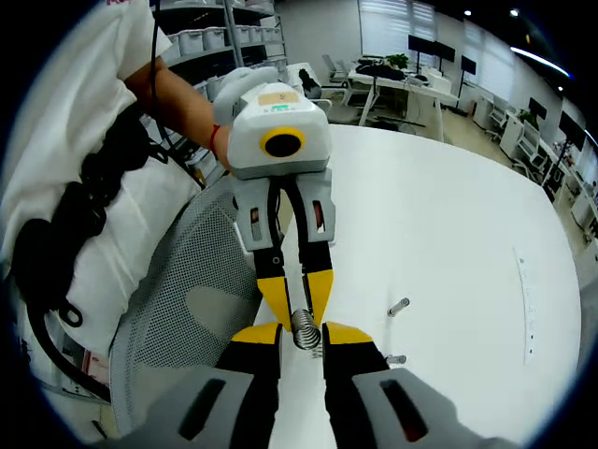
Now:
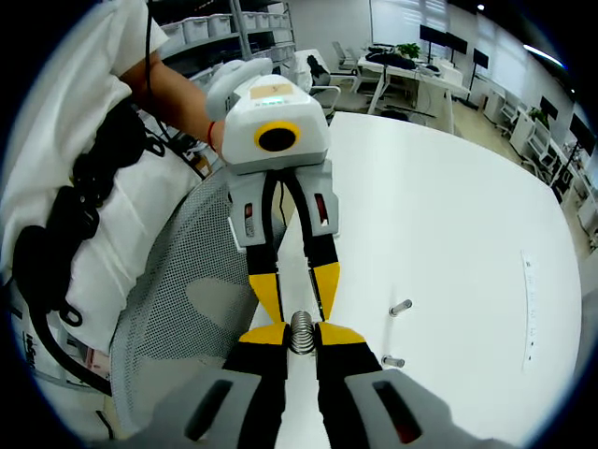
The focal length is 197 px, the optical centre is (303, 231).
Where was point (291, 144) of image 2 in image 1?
[296, 150]
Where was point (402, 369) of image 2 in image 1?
[406, 366]
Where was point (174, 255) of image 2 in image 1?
[174, 261]
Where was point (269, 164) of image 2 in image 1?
[274, 169]
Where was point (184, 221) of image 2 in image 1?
[185, 227]
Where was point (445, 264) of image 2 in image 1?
[438, 265]
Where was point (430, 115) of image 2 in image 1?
[420, 124]
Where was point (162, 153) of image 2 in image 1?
[165, 161]
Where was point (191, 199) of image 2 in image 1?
[191, 207]
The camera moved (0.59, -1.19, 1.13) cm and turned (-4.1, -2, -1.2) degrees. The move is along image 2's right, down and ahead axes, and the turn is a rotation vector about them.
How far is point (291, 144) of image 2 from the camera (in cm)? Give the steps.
Match in image 1: (296, 150)
Lens distortion: too large to triangulate
Depth ≈ 11.8 cm
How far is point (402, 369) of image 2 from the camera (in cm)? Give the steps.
Match in image 1: (406, 366)
Lens distortion: too large to triangulate
Depth ≈ 20.9 cm
